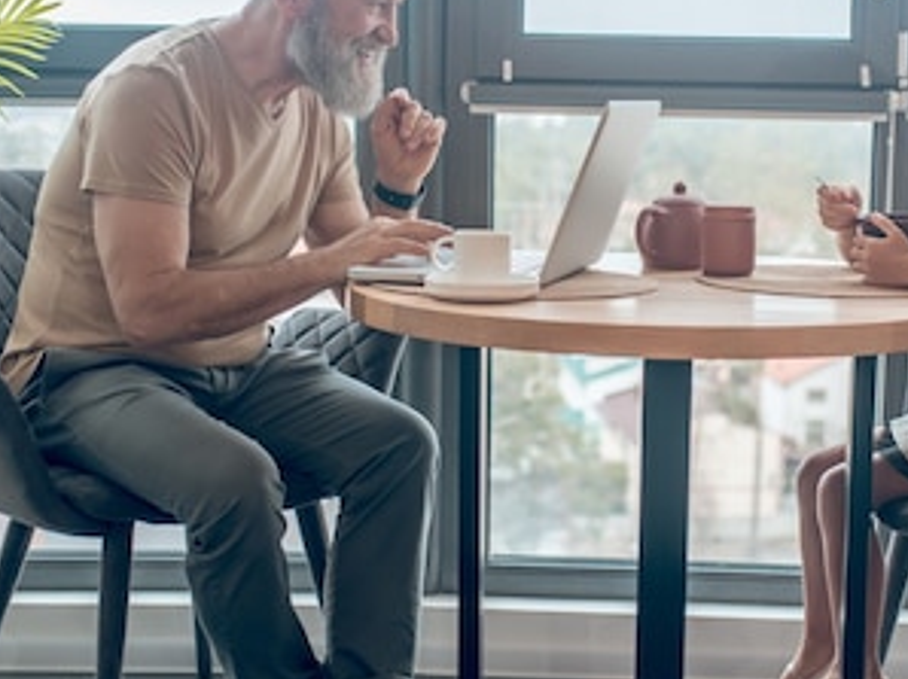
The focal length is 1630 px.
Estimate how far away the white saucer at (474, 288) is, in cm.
195.2
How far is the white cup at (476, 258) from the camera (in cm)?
202.0
